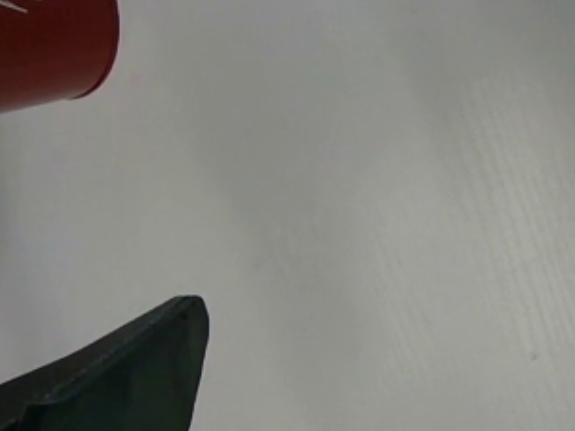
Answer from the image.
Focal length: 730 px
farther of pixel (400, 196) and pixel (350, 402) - pixel (350, 402)
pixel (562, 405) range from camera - 26.3 centimeters
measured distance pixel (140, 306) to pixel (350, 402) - 12.4 centimeters
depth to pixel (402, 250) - 28.3 centimeters
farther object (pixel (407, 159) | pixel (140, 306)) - pixel (140, 306)
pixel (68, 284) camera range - 41.8 centimeters
